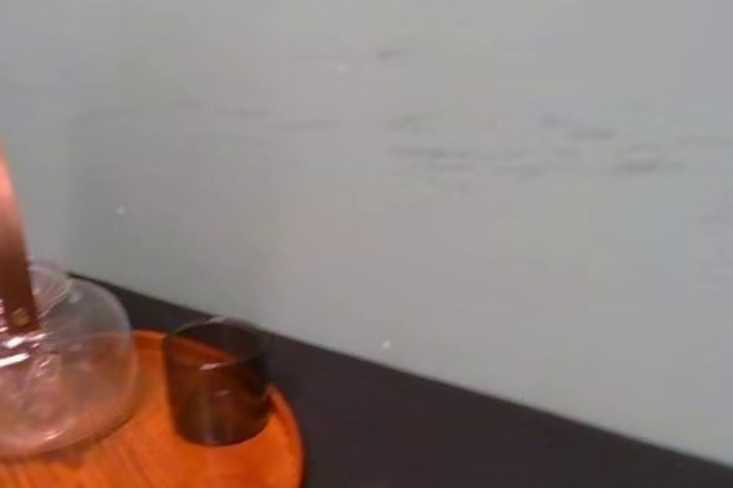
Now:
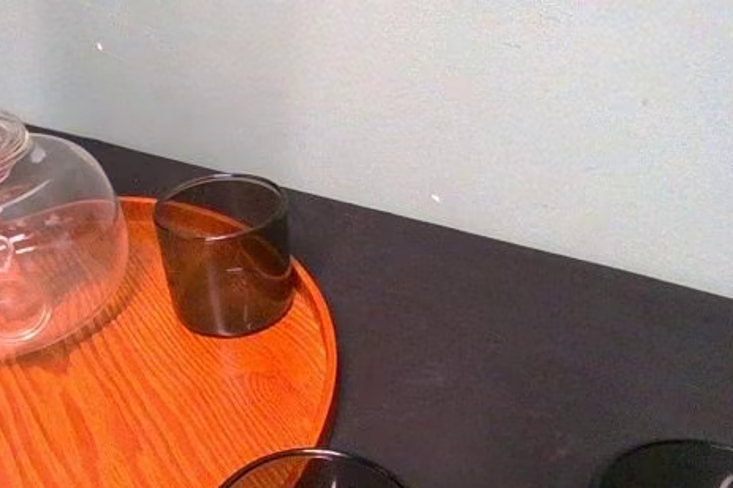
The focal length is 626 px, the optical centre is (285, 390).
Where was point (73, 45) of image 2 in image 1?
[98, 210]
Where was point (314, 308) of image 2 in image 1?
[285, 425]
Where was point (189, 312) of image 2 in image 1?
[183, 425]
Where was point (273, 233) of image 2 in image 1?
[255, 365]
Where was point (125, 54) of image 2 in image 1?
[141, 220]
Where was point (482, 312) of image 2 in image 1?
[419, 434]
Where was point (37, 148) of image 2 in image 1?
[75, 291]
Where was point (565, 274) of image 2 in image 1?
[487, 407]
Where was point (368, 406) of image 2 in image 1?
out of view
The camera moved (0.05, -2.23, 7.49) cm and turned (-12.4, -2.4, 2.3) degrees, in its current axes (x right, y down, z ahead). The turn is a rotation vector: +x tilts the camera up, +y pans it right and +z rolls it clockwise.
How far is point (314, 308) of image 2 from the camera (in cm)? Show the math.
Same point in image 1: (285, 425)
Lens distortion: small
With the camera's turn undone = (285, 425) rotated by (12.4, 2.4, -2.3) degrees = (310, 288)
Shift in y = 288 − 308 = -20 px
Pixels from centre = 288 − 390 = -102 px
Depth = (focal length × move down − pixels from centre × move ahead) ÷ shift = (626 × (-2.23) − (-102) × 7.49) ÷ (-20) = (-1395.98 − (-763.98)) ÷ (-20) = -632 ÷ (-20) = 31.6 cm
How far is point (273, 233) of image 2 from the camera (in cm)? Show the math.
Same point in image 1: (255, 365)
Lens distortion: small
With the camera's turn undone = (255, 365) rotated by (12.4, 2.4, -2.3) degrees = (277, 227)
Shift in y = 227 − 233 = -6 px, too small to triangulate
Depth by eye ≈ 29.2 cm
